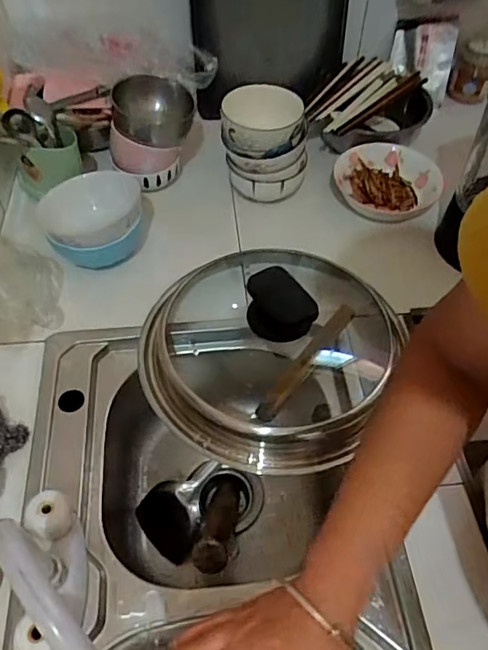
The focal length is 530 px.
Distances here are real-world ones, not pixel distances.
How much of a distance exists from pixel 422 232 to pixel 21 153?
0.619 metres

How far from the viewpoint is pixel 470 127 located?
1004mm

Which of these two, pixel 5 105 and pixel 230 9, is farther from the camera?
pixel 230 9

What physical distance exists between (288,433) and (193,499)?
19.0cm

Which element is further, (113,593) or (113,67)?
(113,67)

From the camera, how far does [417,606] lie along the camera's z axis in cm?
53.1

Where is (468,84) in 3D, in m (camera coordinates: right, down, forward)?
(0.436, -0.467, 1.032)

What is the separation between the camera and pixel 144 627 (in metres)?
0.528

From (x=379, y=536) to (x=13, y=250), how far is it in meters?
0.531

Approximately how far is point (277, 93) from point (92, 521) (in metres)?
0.652

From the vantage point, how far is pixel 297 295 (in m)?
0.610

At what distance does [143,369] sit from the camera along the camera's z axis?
68.4cm

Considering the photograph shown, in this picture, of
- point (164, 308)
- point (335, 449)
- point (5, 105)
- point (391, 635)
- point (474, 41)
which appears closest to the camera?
point (391, 635)

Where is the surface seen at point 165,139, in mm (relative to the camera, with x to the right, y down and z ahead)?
(-118, -280, 803)

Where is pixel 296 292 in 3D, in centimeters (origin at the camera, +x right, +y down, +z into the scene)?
(6.0, -3.7, 61.0)

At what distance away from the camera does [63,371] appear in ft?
2.227

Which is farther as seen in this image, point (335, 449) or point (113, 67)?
point (113, 67)

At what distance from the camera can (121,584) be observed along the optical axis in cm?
55.1

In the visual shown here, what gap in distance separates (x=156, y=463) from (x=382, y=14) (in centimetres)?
90.4

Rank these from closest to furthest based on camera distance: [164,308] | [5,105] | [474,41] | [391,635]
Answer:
[391,635] → [164,308] → [5,105] → [474,41]

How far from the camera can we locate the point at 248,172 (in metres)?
0.800

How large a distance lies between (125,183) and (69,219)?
9.8 cm

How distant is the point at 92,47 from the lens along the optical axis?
0.862m
